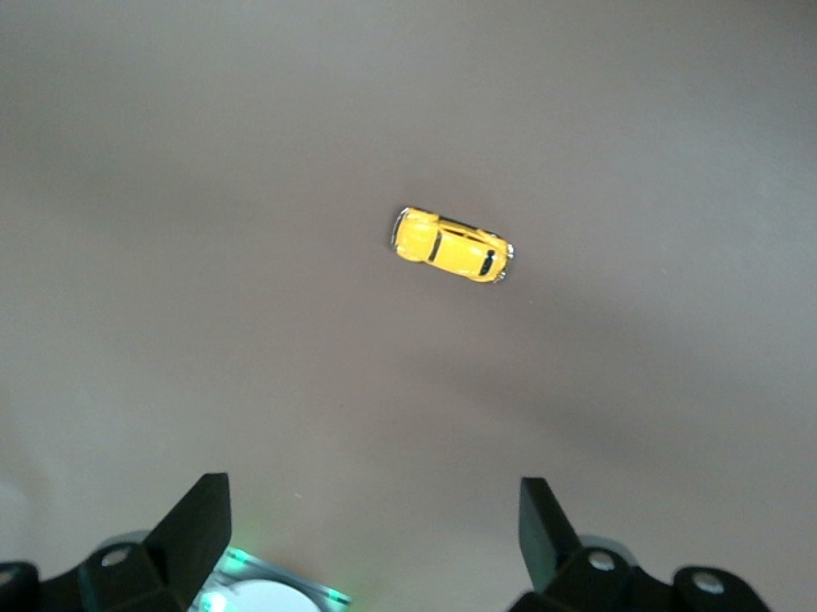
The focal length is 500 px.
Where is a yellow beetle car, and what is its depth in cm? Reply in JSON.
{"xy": [455, 247], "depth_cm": 44.1}
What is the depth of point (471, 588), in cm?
63.1
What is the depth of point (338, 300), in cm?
50.3
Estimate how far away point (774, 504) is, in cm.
55.5
